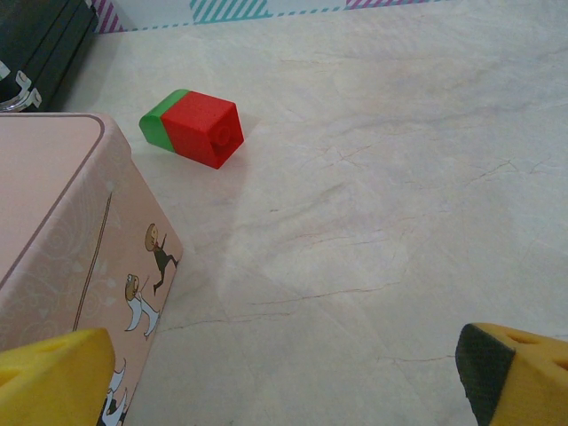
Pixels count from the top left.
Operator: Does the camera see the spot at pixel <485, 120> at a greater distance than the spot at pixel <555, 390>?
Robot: yes
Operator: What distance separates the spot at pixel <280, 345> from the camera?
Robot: That's 15.7 centimetres.
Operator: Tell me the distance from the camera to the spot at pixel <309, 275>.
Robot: Close to 17.7 centimetres.
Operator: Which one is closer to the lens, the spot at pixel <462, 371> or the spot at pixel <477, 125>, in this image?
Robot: Closer: the spot at pixel <462, 371>
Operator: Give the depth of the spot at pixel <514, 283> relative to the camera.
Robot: 16.2 centimetres from the camera.
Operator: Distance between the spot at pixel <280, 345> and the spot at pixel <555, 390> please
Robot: About 11.0 centimetres, straight-line.
